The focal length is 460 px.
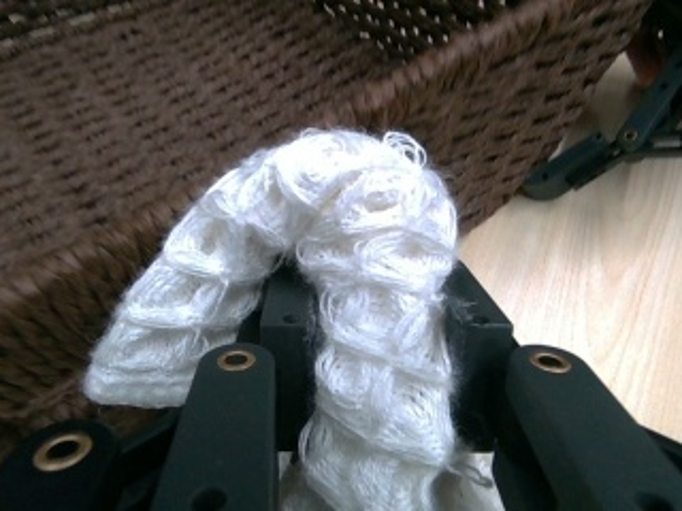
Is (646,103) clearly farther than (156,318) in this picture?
Yes

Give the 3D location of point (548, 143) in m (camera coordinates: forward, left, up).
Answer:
(0.214, -0.095, 0.051)

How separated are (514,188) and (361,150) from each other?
16.6 cm

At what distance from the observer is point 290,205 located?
0.08 meters

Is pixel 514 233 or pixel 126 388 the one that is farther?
pixel 514 233

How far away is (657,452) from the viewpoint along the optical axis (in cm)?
5.4

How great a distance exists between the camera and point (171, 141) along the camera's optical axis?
0.24 m

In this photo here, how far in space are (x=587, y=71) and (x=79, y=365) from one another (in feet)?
0.60

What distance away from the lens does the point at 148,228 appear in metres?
0.08

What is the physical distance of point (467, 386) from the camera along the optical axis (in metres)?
0.08

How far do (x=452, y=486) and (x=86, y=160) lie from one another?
0.23m

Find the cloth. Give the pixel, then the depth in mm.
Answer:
(342,201), 75 mm

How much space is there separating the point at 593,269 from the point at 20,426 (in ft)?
0.74

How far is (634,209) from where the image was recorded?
23.9cm

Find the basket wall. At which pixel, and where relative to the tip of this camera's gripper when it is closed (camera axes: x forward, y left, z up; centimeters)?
(33, 160), offset (11.3, 16.1, 5.6)

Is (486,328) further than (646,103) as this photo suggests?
No

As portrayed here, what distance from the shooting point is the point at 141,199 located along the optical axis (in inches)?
8.62

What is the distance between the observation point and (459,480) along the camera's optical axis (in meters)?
0.08

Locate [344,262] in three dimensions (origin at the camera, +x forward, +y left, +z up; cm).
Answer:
(7.6, 0.0, -0.1)
